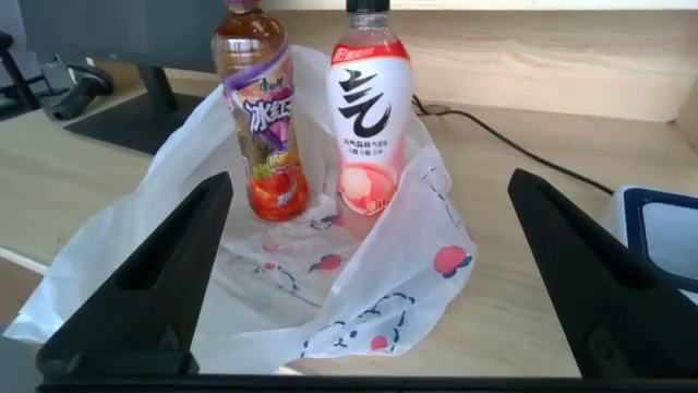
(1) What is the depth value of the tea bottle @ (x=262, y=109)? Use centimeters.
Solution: I'd estimate 29.7 centimeters.
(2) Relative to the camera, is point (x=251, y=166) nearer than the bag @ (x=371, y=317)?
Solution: No
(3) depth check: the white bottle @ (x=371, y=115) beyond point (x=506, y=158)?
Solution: No
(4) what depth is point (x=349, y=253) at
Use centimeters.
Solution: I'd estimate 32.6 centimeters.
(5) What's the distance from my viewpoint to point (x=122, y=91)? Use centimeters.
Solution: Estimated at 72.7 centimeters.
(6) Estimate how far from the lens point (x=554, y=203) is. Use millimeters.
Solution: 98 millimeters or so.
